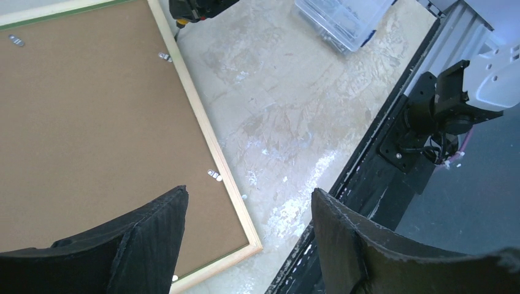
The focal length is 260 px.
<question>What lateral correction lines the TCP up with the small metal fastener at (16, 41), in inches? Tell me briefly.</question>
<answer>Estimate: 13.1 inches left.</answer>
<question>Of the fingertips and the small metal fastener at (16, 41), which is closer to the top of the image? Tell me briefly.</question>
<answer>The small metal fastener at (16, 41) is nearer the top of the image than the fingertips.</answer>
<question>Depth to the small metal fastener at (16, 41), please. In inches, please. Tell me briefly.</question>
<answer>14.2 inches, roughly.</answer>
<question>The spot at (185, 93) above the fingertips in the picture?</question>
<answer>Yes.</answer>
